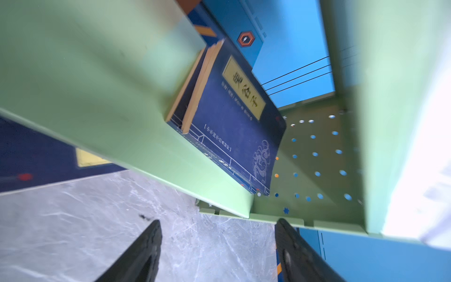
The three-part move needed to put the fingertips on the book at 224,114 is 0.8 centimetres to the right, 2.6 centimetres up and 12.4 centimetres forward.
